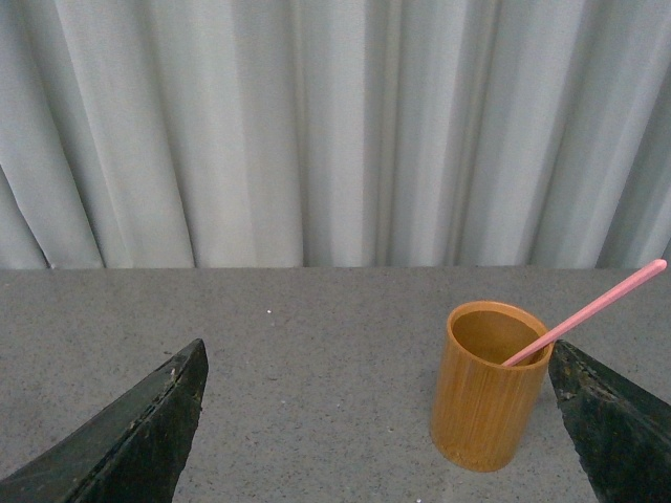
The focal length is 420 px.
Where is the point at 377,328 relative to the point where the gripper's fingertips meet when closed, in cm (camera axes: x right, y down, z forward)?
(4.6, 7.0, 43.3)

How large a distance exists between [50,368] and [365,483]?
37.6 cm

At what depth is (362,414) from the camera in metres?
0.419

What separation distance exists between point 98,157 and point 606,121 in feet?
2.310

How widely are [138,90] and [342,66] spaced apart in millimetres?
256

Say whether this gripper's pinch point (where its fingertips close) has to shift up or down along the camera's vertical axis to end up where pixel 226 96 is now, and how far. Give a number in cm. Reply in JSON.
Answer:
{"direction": "up", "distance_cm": 22.4}

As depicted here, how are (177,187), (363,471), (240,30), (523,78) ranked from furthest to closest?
(177,187) → (523,78) → (240,30) → (363,471)

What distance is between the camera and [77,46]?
1.557 ft

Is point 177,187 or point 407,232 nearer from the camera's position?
point 177,187

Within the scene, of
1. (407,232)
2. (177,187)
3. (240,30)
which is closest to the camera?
(240,30)

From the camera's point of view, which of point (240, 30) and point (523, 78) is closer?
point (240, 30)

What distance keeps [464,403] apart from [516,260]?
0.403 meters

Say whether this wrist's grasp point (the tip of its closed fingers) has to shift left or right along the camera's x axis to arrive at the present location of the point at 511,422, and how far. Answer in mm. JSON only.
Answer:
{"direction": "right", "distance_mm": 133}

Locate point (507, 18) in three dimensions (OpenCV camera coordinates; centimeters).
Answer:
(22.3, -31.0, 53.7)

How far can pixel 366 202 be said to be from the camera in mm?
618

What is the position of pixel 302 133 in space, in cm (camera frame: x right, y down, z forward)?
(-4.8, -17.6, 59.8)

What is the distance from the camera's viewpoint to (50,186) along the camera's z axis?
1.878 ft

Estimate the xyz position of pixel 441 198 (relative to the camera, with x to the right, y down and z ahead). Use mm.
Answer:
(156, -85, 615)

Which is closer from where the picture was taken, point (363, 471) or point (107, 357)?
point (363, 471)

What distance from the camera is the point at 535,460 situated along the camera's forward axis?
0.376 metres

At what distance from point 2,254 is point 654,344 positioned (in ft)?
3.031

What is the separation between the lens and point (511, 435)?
1.129 feet

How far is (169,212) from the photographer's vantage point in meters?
0.608

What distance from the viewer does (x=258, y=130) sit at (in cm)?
54.5

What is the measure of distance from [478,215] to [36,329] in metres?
0.653

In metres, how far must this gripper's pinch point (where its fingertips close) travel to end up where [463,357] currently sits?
0.244

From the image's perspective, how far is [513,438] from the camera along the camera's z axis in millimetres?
348
